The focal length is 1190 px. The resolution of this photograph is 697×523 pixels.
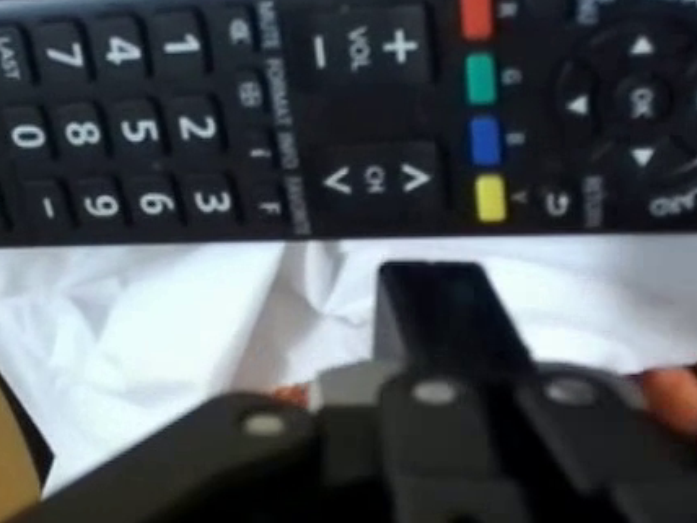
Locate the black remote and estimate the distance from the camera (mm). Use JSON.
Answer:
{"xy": [362, 106], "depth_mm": 198}

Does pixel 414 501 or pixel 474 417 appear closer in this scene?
pixel 414 501

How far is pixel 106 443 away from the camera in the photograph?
25.7 centimetres

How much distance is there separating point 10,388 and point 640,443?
0.593 ft

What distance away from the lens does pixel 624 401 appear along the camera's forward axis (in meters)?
0.133

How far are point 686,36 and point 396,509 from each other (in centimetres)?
10.6

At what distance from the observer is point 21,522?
0.103 m

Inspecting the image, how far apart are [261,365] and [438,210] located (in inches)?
2.24

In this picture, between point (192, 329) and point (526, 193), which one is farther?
point (192, 329)

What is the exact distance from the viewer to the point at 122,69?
7.89 inches

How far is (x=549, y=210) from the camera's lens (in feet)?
0.665

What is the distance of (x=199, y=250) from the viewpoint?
0.765 ft

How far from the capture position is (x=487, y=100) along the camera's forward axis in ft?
0.632

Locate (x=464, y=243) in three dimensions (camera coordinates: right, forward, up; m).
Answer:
(0.020, 0.215, 0.003)

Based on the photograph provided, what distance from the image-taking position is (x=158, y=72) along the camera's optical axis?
20.2cm

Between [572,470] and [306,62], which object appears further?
[306,62]

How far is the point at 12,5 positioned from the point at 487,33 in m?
0.080

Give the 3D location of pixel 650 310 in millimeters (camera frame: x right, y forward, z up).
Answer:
(52, 216, -8)
